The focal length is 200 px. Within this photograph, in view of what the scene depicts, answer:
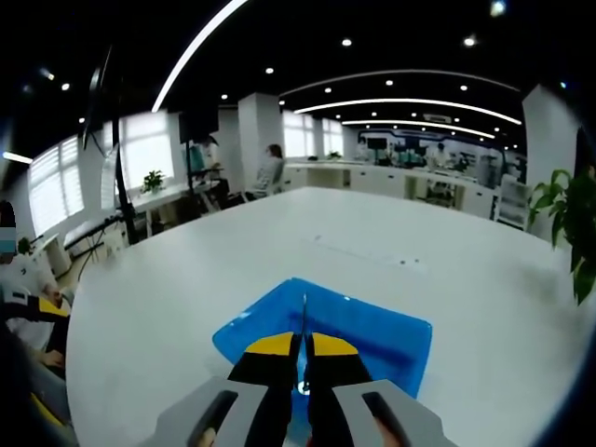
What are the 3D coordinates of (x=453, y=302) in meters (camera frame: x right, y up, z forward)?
(0.229, -0.097, 0.220)

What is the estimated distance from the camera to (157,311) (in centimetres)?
23.4

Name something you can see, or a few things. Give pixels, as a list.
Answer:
- tweezers (304, 318)
- leafy green plant (568, 224)

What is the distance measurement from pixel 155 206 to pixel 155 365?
6.616ft

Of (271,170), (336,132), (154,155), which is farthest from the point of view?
(336,132)

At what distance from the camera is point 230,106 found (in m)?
3.99

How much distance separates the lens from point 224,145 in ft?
14.24

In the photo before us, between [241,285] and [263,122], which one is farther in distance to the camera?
[263,122]

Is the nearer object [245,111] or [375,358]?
[375,358]

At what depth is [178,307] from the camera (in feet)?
0.81

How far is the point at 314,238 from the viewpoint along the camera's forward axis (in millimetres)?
453

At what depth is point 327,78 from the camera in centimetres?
302.3

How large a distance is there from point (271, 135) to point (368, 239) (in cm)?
436.6

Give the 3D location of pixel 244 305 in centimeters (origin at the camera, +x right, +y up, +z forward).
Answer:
(-8.0, -9.6, 25.9)

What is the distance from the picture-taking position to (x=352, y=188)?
270.7 centimetres

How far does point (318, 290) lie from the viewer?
0.689 ft

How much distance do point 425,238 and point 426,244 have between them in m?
0.03

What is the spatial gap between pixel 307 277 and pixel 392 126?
6.15 meters
